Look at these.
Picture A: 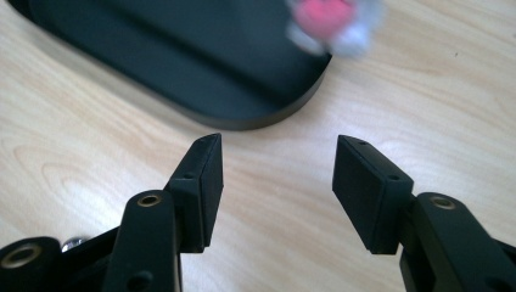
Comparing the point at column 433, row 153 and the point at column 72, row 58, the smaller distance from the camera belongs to the point at column 433, row 153.
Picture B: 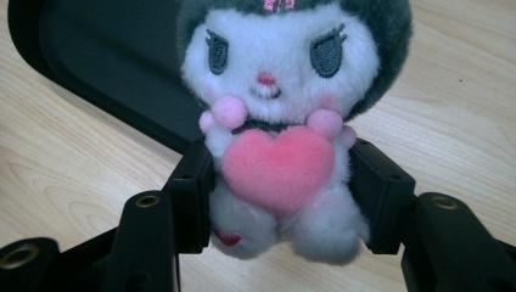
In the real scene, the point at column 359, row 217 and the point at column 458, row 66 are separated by 208 mm, point to point.
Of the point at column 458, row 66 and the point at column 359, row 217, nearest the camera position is the point at column 359, row 217.
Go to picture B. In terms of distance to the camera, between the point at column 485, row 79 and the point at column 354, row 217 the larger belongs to the point at column 485, row 79.
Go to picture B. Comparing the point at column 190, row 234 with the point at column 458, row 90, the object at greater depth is the point at column 458, row 90.
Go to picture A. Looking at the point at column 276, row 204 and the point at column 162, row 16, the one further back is the point at column 162, row 16.
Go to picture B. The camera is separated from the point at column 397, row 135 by 210 mm.
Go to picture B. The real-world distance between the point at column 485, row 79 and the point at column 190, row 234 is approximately 253 mm.
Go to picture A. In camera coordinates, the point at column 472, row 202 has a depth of 190 mm.
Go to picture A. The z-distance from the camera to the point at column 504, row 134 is 201 mm.
